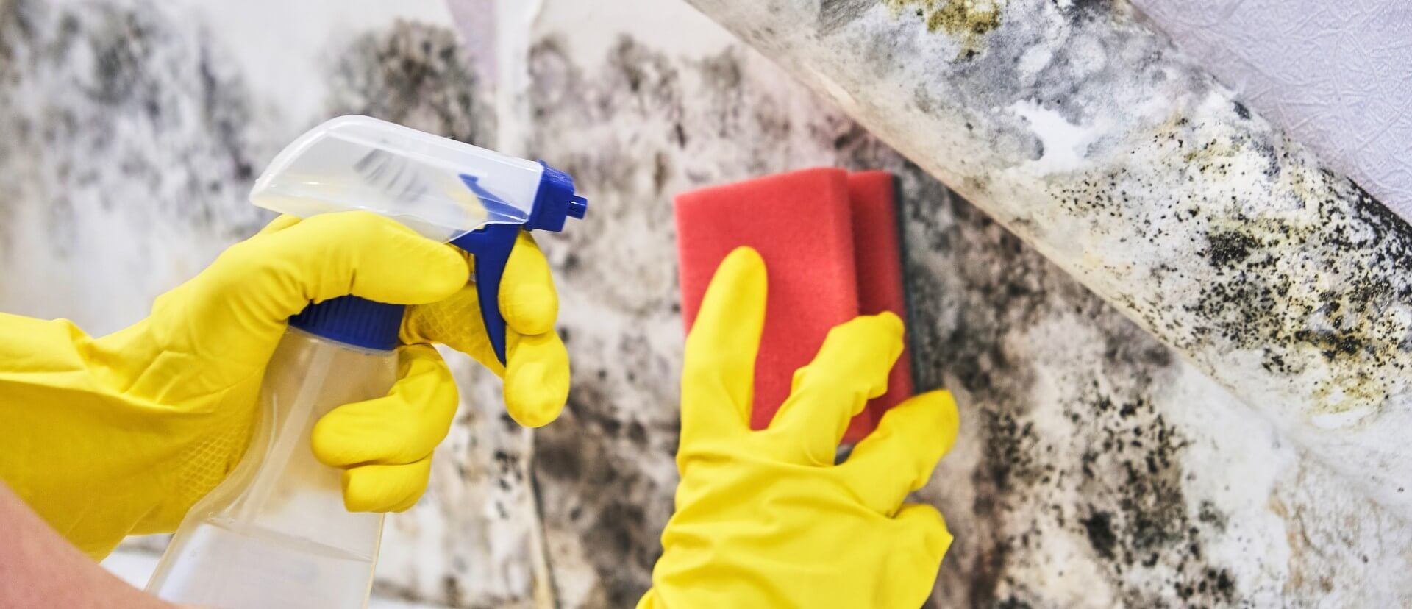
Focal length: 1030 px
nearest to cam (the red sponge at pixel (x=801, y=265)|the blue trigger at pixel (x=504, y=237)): The blue trigger
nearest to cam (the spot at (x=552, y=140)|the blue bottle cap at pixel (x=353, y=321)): The blue bottle cap at pixel (x=353, y=321)
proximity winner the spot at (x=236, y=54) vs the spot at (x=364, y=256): The spot at (x=364, y=256)
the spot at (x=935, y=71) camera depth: 30.7 centimetres
